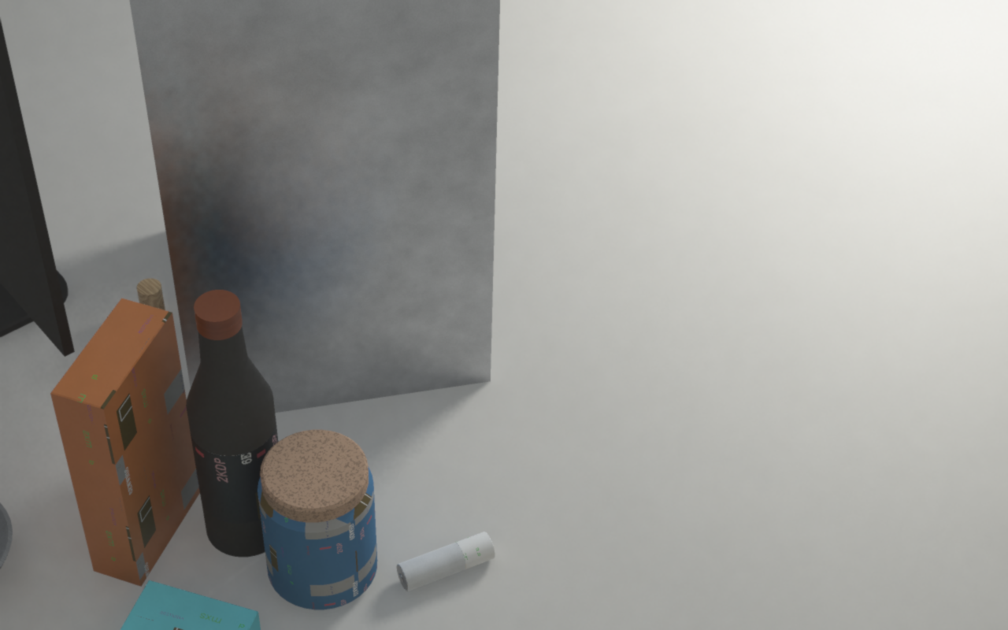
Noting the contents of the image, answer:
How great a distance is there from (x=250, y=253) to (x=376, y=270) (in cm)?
9.8

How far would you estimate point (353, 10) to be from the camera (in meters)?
1.112

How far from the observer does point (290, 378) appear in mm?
1340

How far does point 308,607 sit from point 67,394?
24.0 centimetres

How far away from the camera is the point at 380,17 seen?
112.1cm

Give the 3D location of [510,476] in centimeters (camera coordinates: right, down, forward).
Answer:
(0.5, 12.5, 132.3)

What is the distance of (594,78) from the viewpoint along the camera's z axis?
168.2cm

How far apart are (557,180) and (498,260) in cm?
12.1

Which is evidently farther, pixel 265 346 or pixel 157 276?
pixel 157 276

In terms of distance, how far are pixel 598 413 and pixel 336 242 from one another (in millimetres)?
267

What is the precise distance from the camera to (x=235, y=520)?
1.232 meters

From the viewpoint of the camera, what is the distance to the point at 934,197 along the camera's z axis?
5.144ft

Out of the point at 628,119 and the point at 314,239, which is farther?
the point at 628,119

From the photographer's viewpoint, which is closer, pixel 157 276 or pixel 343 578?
pixel 343 578

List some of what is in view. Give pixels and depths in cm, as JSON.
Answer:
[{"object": "jar", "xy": [318, 519], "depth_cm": 115.7}, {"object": "bottle", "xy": [229, 427], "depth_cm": 116.4}]

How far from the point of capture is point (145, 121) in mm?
1619

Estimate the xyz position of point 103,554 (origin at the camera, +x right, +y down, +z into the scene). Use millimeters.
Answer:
(-287, 171, 1229)

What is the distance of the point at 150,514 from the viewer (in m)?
1.224
